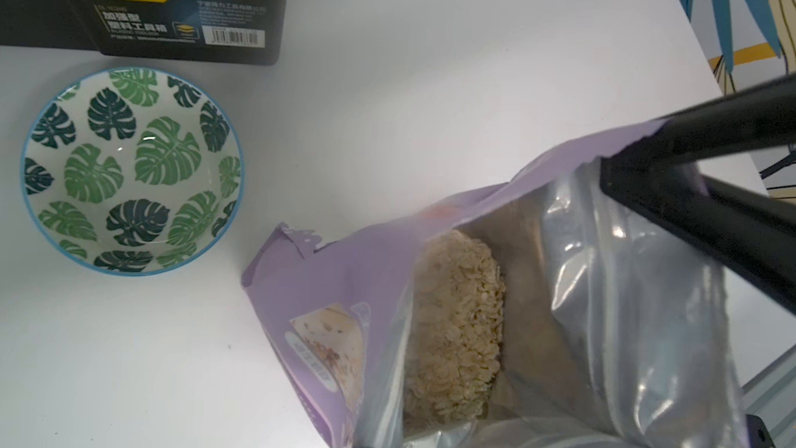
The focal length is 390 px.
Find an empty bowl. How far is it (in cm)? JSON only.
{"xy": [131, 169], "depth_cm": 27.7}
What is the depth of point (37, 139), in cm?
22.7
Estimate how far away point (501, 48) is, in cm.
38.0
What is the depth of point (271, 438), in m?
0.281
